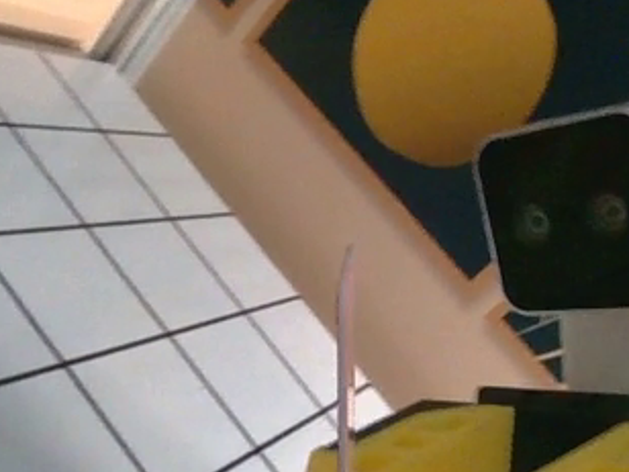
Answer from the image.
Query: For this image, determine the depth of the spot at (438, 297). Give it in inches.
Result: 28.6 inches
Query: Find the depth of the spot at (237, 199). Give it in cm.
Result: 80.6 centimeters
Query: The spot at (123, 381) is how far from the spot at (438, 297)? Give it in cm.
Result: 33.4 centimeters
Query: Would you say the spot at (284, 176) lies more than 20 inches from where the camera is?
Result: yep
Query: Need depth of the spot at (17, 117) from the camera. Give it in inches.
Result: 24.3 inches
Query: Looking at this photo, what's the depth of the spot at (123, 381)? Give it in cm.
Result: 48.5 centimeters
